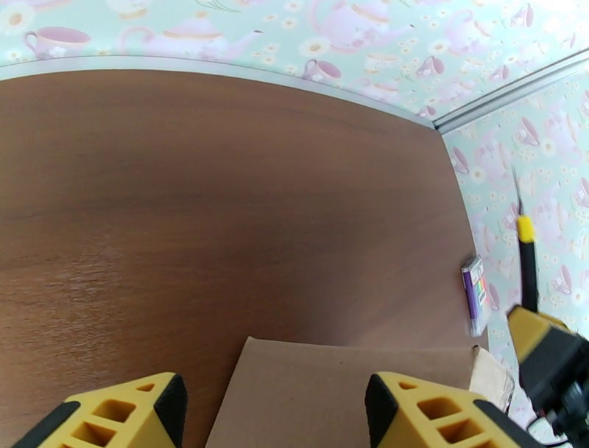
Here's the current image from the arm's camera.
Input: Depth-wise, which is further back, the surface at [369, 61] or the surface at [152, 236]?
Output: The surface at [369, 61] is further.
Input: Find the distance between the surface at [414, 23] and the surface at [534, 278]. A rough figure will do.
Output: Straight line: 311 millimeters.
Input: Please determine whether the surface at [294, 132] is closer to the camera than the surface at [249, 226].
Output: no
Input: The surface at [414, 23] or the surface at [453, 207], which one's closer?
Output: The surface at [414, 23], it seems.
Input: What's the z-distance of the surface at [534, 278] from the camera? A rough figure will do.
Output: About 170 millimeters from the camera.
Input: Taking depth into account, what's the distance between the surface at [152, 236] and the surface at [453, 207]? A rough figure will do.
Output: roughly 521 millimeters
